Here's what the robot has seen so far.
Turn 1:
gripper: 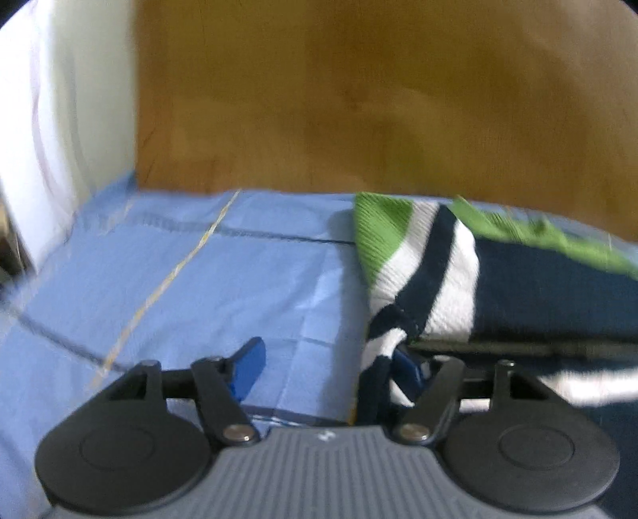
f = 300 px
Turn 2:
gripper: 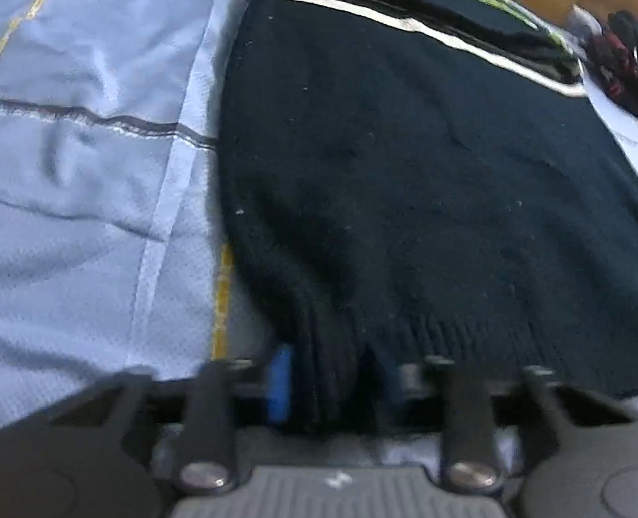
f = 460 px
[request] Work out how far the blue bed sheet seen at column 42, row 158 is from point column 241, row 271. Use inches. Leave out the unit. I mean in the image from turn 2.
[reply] 4
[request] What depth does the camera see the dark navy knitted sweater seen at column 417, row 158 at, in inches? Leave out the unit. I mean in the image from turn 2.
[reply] 9
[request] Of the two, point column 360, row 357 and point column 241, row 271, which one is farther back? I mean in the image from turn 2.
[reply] point column 241, row 271
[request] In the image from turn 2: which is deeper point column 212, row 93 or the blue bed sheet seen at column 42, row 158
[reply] point column 212, row 93
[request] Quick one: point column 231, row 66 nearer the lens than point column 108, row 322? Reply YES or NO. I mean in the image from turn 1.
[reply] NO.
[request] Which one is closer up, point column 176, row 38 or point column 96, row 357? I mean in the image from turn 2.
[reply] point column 96, row 357
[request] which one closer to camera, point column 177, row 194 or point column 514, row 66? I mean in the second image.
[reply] point column 177, row 194
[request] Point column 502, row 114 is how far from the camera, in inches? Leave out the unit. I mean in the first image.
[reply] 10
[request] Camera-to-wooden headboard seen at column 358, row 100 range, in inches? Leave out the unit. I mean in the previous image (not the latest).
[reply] 11
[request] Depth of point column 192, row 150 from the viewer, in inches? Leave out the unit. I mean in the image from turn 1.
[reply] 12
